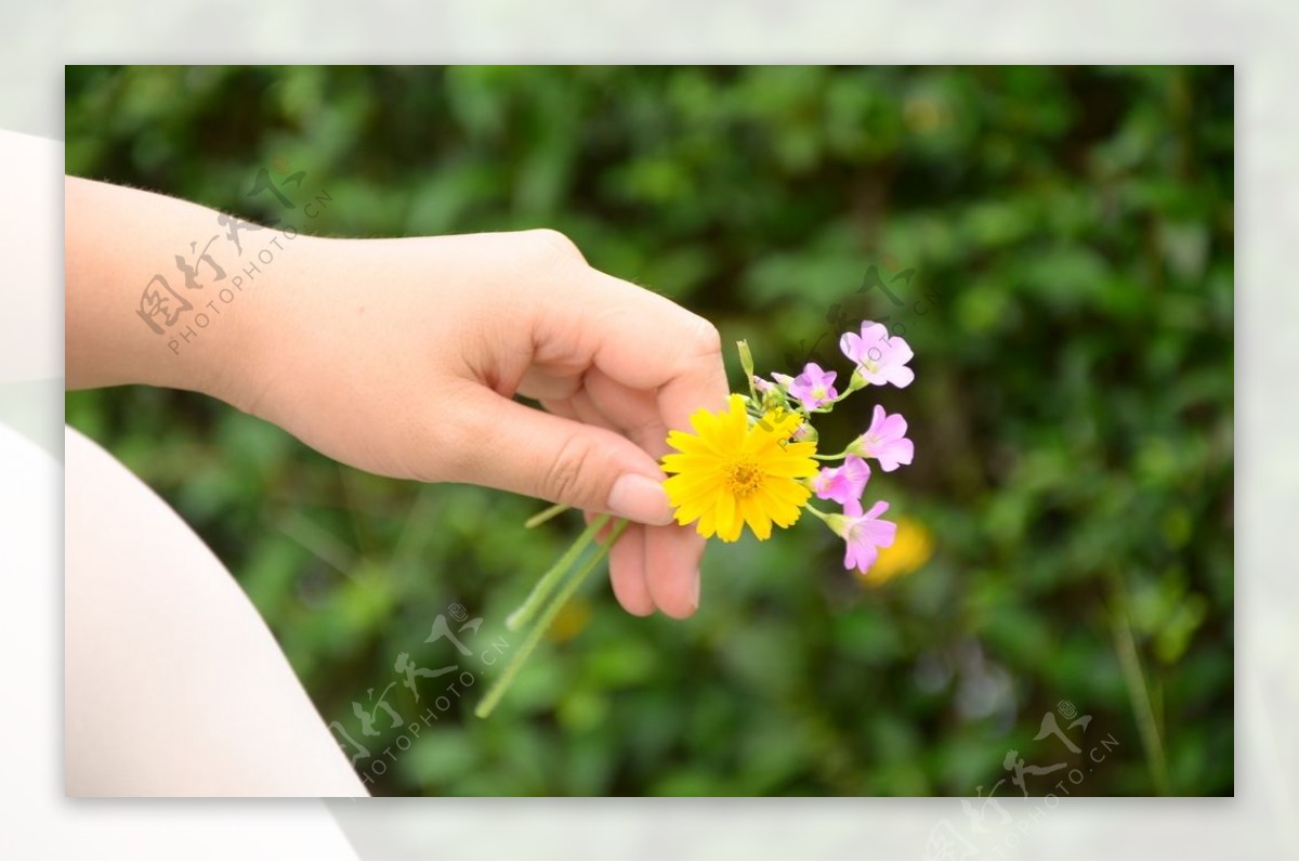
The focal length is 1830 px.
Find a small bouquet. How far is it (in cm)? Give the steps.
Pixel: (756, 473)
Edges: (475, 712), (912, 376)
Apparent size = √((912 - 475)² + (712 - 376)²) = 551 px
Actual size ≈ 14.5 cm
Distance = focal length · actual size / apparent size = 1830 · 14.5 / 551 = 48.2 cm
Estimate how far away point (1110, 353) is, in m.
0.570
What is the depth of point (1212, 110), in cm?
54.0
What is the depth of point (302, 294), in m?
0.502
